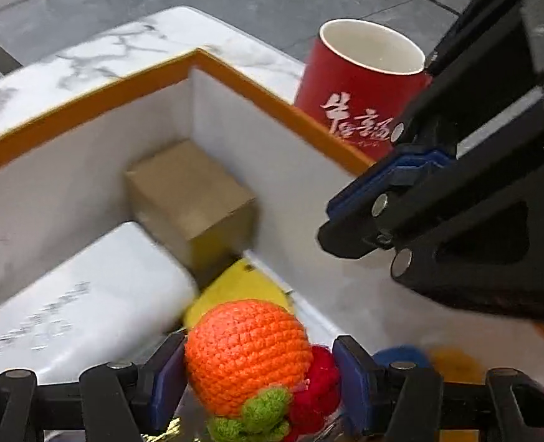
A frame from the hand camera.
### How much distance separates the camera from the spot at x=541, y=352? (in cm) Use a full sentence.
The camera is separated from the spot at x=541, y=352 by 16.0 centimetres.

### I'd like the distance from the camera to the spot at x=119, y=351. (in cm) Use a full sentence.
The spot at x=119, y=351 lies at roughly 20.4 centimetres from the camera.

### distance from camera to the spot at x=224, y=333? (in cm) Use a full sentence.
The z-distance from the camera to the spot at x=224, y=333 is 12.8 centimetres.

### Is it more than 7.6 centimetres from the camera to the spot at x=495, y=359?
Yes

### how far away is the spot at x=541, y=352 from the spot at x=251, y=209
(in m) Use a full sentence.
Going straight from the spot at x=251, y=209 to the spot at x=541, y=352 covers 0.156 metres.

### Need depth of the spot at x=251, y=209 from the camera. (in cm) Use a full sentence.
Along the camera's viewing axis, the spot at x=251, y=209 is 24.2 centimetres out.

